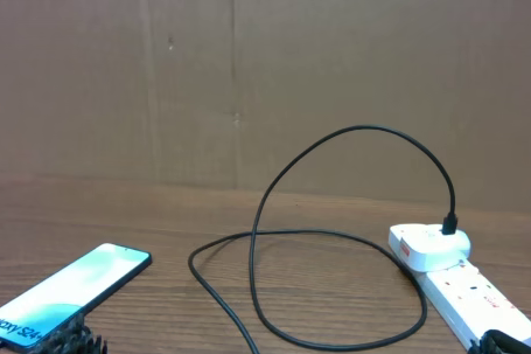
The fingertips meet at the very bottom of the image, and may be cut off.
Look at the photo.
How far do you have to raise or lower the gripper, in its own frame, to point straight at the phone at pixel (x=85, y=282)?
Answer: It's 6.4 in down.
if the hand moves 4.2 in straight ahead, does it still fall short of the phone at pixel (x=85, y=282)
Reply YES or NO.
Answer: YES
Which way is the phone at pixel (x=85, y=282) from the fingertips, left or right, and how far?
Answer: My estimate is 8.7 in left.
